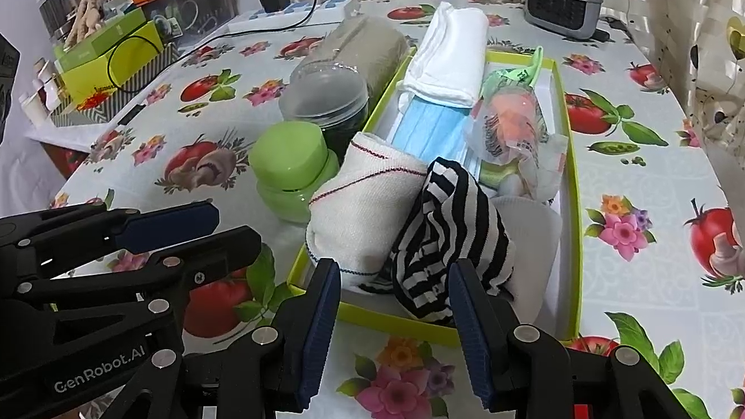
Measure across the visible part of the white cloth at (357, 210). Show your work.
True span: about 4.7 cm
Endpoints: (318, 189), (399, 232)
Apparent span = sqrt((399 - 318)^2 + (232 - 189)^2) = 92 px
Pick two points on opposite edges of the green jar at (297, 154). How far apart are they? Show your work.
True span: about 6.4 cm
Endpoints: (267, 206), (315, 124)
Apparent span = sqrt((315 - 267)^2 + (206 - 124)^2) = 95 px
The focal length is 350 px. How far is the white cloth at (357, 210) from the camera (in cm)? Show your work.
Depth = focal length * true span / apparent span = 350 * 4.7 / 92 = 17.9 cm
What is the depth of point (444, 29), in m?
0.235
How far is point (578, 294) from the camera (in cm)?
14.9
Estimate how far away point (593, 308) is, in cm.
17.3
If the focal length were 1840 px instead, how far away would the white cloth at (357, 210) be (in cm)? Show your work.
Depth = focal length * true span / apparent span = 1840 * 4.7 / 92 = 94.0 cm
